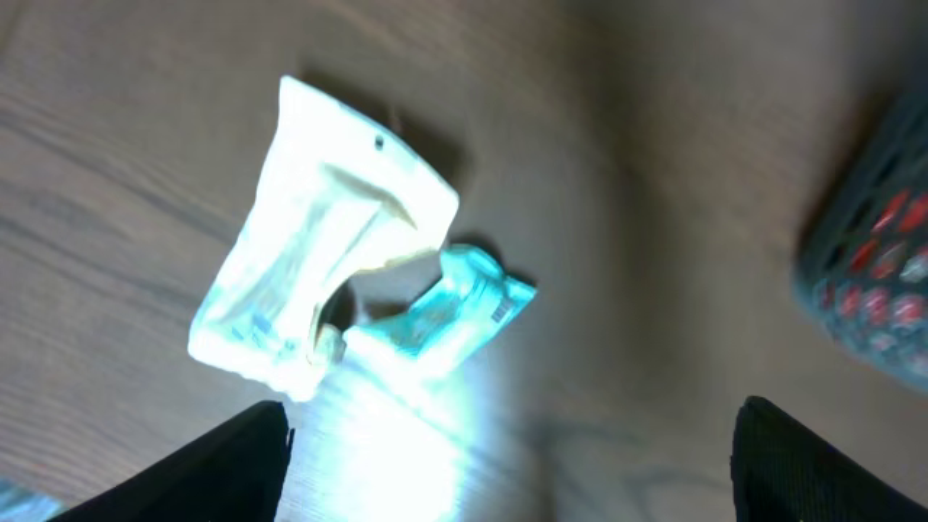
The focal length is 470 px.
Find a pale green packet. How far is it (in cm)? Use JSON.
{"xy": [421, 341], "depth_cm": 33.4}
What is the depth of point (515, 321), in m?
0.376
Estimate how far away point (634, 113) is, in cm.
36.3
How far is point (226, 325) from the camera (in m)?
0.350
